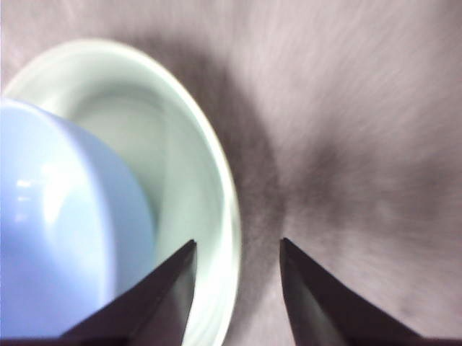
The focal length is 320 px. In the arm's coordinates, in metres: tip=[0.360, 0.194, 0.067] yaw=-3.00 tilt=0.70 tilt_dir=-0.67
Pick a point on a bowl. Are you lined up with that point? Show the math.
Bowl: at (77, 227)
Spot straight below the gripper: (275, 242)
Gap right in the image ≈ -0.115 m
Gap up in the image ≈ 0.003 m
Image right, in the arm's axes = (cos(yaw), sin(yaw)) = (cos(-3.00), sin(-3.00)) = (-0.990, -0.141)
Image up, in the arm's axes = (-sin(yaw), cos(yaw)) = (0.141, -0.990)
Move = gap right * image right + gap up * image up = -0.115 * (-0.990, -0.141) + 0.003 * (0.141, -0.990) = (0.114, 0.013) m
Goal = tip + move = (0.360, 0.194) + (0.114, 0.013) = (0.474, 0.207) m
Distance to move = sqrt(0.114^2 + 0.013^2) = 0.115 m
Lined up (within 0.02 m)? 0.115 >= 0.02, so no
